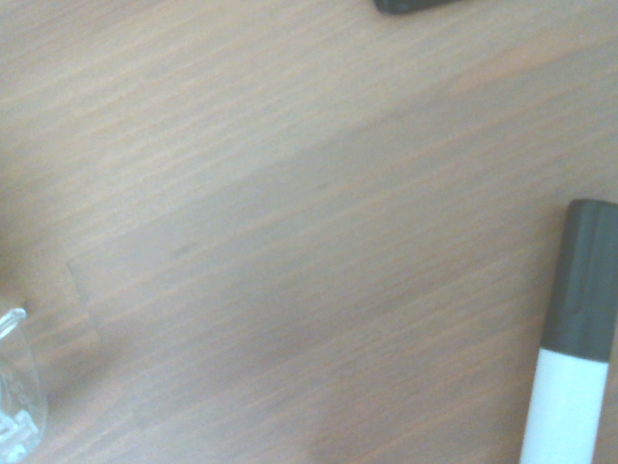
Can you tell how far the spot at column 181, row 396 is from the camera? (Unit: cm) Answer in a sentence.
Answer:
In this image, the depth of the spot at column 181, row 396 is roughly 19.8cm.
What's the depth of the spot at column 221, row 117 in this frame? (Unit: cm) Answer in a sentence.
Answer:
The z-distance from the camera to the spot at column 221, row 117 is 20.0cm.
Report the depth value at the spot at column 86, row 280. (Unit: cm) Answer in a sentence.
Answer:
From where the picture was taken, the spot at column 86, row 280 is about 20.0cm away.
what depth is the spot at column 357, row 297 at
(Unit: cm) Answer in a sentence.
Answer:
From where the picture was taken, the spot at column 357, row 297 is about 19.8cm away.
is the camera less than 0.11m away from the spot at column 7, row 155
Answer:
no
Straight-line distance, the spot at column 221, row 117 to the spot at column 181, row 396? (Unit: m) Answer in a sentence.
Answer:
From the spot at column 221, row 117 to the spot at column 181, row 396 it is 0.085m.
